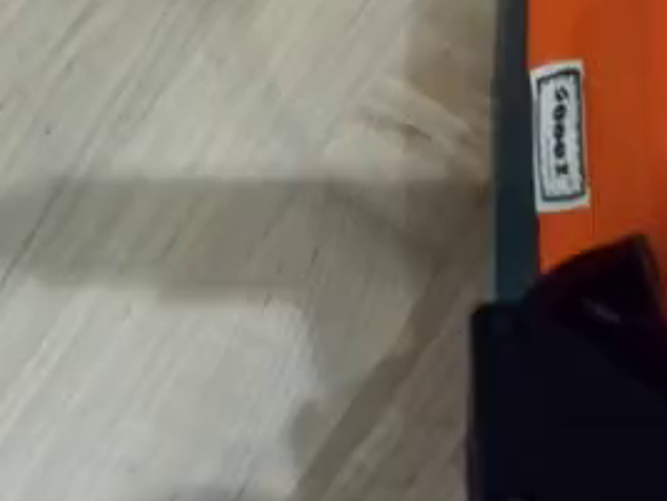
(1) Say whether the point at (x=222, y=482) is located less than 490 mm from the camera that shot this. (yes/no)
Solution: Yes
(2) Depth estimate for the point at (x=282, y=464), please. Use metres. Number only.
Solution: 0.253
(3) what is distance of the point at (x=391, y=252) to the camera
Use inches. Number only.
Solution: 10.1
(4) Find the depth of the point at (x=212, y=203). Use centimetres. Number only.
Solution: 25.5
